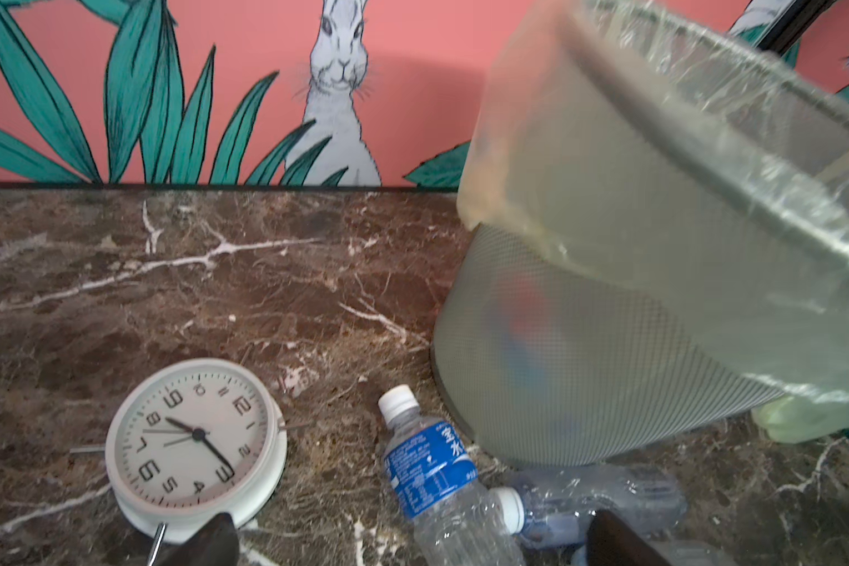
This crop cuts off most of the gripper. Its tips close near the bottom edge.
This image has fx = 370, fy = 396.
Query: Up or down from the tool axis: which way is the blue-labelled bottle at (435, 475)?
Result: down
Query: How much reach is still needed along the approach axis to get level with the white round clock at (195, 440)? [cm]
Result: 13.2 cm
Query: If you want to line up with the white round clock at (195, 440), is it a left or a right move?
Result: left
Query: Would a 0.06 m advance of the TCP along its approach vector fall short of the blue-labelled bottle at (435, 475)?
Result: yes
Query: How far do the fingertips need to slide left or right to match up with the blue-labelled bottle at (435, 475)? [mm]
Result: right by 22 mm
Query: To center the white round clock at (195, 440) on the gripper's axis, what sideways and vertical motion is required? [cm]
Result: left by 14.2 cm; down by 9.6 cm
